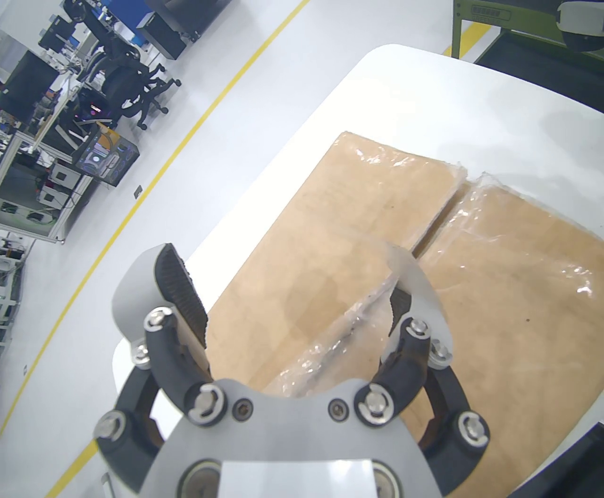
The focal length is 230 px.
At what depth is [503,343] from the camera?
0.404ft

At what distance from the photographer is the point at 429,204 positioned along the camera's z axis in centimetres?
15.6

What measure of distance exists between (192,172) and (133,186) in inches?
35.36

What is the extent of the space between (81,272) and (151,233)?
3.902 feet

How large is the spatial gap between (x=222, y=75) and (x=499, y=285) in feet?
8.222

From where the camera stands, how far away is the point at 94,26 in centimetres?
189.0

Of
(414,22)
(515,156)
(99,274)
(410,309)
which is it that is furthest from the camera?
(99,274)

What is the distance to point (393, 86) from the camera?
0.390 m

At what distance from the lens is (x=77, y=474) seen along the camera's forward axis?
146.1 centimetres

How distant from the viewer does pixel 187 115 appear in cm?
199.8

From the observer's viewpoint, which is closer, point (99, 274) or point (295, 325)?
point (295, 325)

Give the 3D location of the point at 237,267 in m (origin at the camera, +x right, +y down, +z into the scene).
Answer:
(-0.113, 0.032, 0.447)

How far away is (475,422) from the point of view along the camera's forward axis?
6.4 centimetres

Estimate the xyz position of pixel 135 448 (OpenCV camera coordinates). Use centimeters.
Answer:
(-4.6, 5.7, 6.0)

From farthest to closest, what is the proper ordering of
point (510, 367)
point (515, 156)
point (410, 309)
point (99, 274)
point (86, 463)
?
1. point (99, 274)
2. point (86, 463)
3. point (515, 156)
4. point (510, 367)
5. point (410, 309)

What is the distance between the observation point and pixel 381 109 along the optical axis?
389 millimetres

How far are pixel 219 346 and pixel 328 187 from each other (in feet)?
0.601

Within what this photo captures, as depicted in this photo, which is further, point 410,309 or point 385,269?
point 385,269

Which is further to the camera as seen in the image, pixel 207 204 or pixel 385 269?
pixel 207 204

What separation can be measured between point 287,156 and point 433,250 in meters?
0.386

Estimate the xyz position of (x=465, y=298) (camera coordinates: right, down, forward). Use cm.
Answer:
(10.7, 3.0, 13.6)

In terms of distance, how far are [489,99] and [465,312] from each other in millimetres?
364

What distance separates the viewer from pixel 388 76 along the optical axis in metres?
0.401
